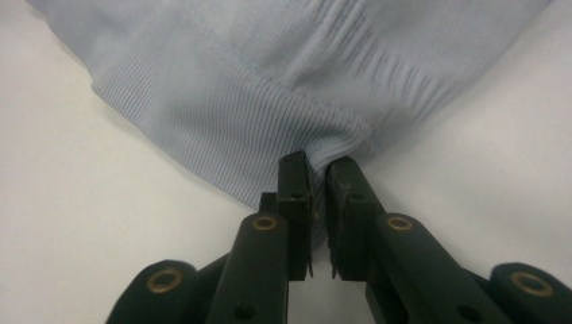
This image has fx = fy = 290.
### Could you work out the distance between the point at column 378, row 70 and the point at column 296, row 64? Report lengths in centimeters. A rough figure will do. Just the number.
3

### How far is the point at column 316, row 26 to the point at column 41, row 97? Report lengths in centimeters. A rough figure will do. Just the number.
15

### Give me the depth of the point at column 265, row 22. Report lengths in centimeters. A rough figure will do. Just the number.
9

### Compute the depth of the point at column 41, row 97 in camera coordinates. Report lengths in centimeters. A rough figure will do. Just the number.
15

